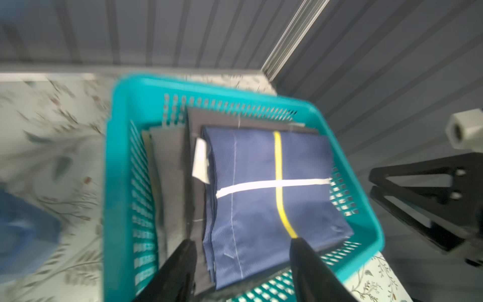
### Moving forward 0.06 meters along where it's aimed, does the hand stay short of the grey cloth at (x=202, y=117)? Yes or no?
Yes

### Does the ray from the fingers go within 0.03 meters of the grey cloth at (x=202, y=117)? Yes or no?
No

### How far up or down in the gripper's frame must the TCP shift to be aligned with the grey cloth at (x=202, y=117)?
The up/down offset of the grey cloth at (x=202, y=117) from the tool axis, in the gripper's frame, is 0.028 meters up.

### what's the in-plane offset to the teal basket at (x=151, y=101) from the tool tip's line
You'd go 0.109 meters to the left and 0.044 meters up.

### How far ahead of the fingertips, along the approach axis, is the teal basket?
About 0.148 meters.

